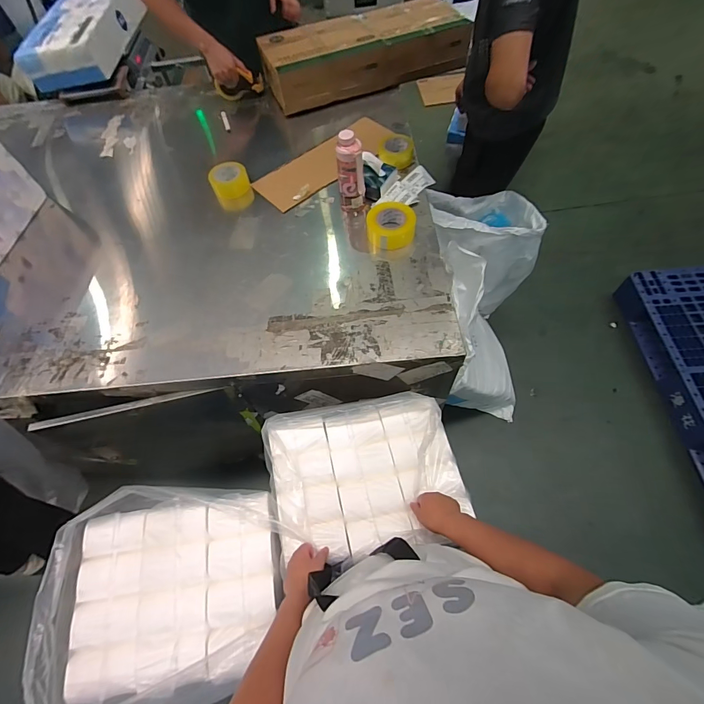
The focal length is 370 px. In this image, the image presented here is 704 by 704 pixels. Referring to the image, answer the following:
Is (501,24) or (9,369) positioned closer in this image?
(501,24)

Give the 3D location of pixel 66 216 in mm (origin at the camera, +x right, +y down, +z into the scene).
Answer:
(-943, -450, 1231)

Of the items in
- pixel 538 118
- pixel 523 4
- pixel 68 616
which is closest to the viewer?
pixel 68 616

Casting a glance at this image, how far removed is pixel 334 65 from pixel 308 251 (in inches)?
30.09

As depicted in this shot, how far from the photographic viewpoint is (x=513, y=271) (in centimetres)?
133.7

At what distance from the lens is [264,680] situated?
45.5cm

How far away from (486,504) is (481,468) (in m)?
0.148

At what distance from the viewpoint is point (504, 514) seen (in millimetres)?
1541

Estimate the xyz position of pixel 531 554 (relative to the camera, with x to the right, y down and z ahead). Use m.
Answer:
(0.233, 0.264, 0.484)

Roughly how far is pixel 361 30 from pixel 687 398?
6.083 ft

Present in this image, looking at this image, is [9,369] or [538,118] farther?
[538,118]

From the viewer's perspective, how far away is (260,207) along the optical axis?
1143mm

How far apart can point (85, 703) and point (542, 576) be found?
2.553ft

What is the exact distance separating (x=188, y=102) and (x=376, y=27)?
772 millimetres

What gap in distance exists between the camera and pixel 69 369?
90.8cm

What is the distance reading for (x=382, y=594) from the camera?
0.335 metres

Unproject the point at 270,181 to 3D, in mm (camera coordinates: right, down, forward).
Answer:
(-262, -548, 1195)

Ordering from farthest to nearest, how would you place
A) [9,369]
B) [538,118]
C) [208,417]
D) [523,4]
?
[208,417]
[538,118]
[9,369]
[523,4]

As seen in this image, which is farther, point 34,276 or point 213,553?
point 34,276

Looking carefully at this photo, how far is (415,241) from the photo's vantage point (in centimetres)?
102.7

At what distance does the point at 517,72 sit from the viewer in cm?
80.0

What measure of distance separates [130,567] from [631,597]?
31.88 inches

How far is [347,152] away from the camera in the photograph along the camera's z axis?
95.9 centimetres
